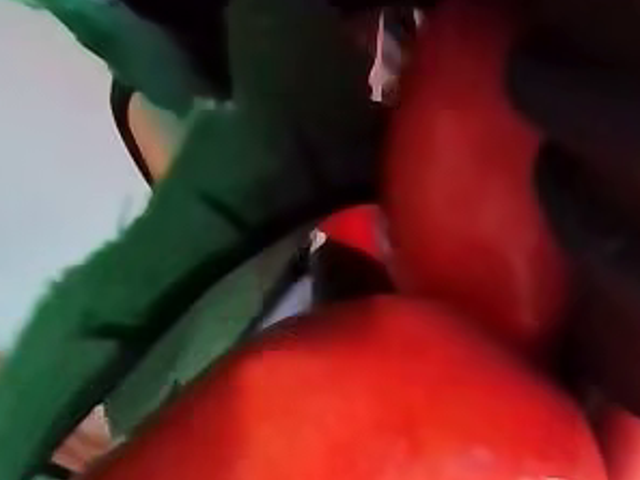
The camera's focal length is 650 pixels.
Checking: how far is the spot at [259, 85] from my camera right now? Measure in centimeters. ~9.0 centimetres
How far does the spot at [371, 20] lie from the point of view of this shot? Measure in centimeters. ~10.6 centimetres
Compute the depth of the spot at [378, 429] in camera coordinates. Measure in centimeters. ~7.0 centimetres
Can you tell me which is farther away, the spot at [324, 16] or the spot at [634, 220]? The spot at [324, 16]
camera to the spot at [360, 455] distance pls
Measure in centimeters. ~6.9 centimetres
